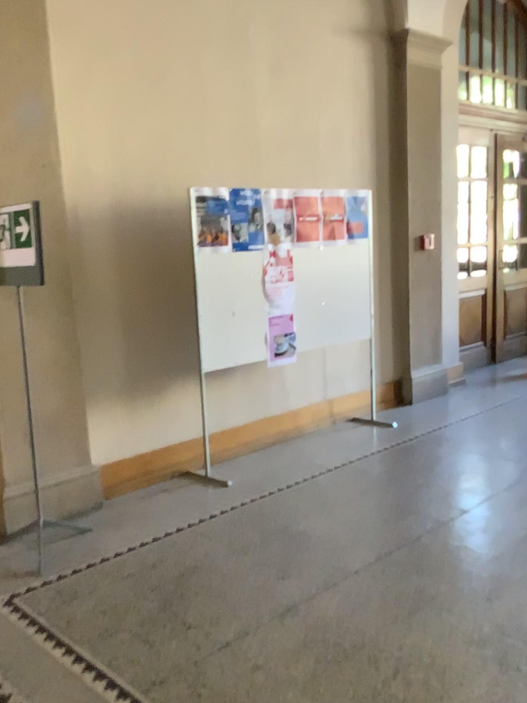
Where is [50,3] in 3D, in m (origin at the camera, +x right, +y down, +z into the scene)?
(-1.21, -1.98, 3.94)

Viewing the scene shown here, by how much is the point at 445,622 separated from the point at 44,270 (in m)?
2.71

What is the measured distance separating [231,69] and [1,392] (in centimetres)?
272

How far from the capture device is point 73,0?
159 inches

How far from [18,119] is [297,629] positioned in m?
2.95

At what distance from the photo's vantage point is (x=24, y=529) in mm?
3911

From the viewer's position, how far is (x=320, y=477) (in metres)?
4.55

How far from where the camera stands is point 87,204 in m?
4.22

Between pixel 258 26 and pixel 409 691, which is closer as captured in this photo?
pixel 409 691

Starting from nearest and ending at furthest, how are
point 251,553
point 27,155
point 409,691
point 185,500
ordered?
point 409,691
point 251,553
point 27,155
point 185,500

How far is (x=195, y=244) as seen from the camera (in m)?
4.50

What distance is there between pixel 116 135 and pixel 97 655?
3.01 m

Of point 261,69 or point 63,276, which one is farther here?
point 261,69

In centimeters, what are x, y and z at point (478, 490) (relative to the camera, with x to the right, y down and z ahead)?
(129, 83, 419)

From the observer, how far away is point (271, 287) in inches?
194

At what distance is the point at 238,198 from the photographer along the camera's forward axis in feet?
15.4

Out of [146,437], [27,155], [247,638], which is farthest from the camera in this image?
[146,437]

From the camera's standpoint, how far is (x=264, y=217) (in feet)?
15.9

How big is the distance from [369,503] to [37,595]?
1906 millimetres

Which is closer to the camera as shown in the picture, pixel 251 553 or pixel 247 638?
pixel 247 638

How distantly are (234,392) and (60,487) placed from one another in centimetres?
141

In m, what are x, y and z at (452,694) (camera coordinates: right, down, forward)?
(0.64, 1.16, 2.37)

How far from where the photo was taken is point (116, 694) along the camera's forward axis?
243 cm
